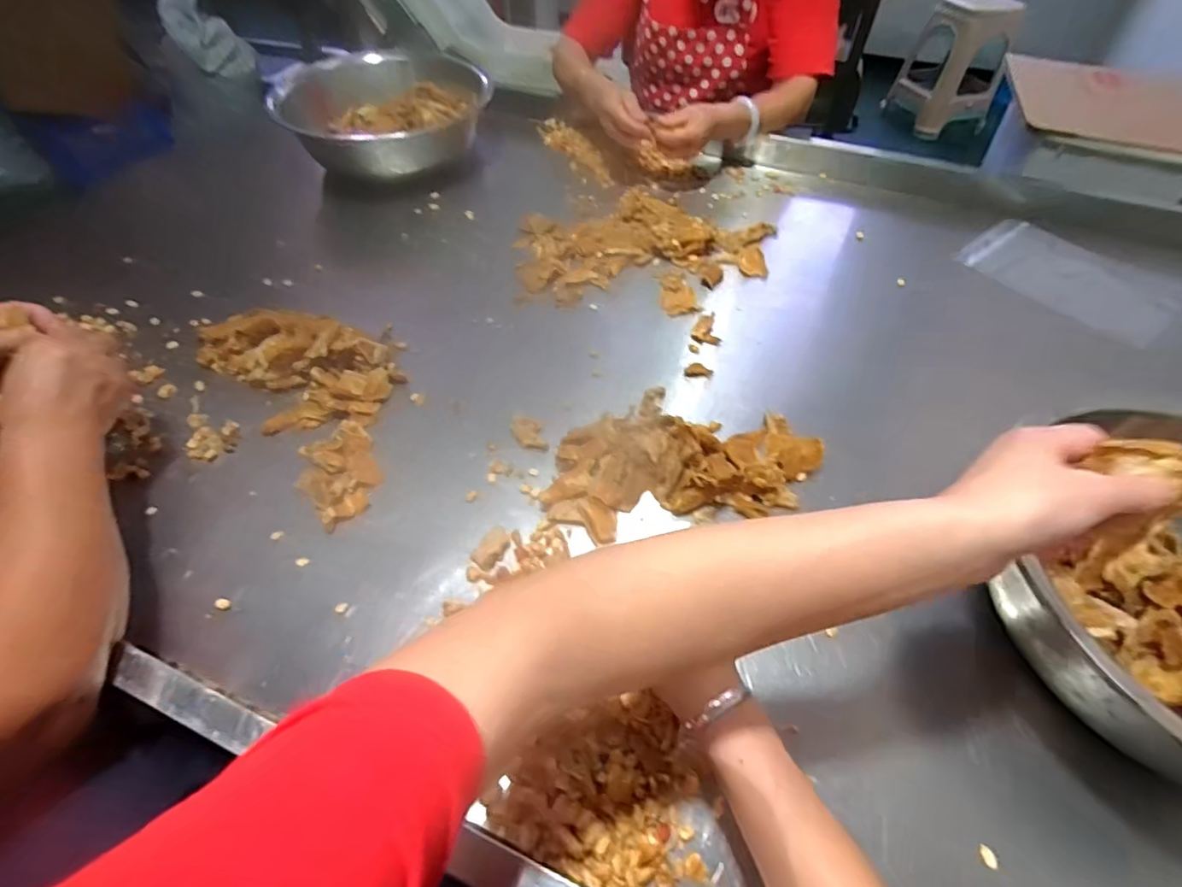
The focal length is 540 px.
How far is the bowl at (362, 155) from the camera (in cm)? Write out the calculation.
Opposite edges: (265, 100), (490, 100)
Real size ≈ 40.8 cm
Size in pixels = 490 - 265 = 225 px
Depth = focal length × real size / size in pixels = 540 × 40.8 / 225 = 97.9 cm
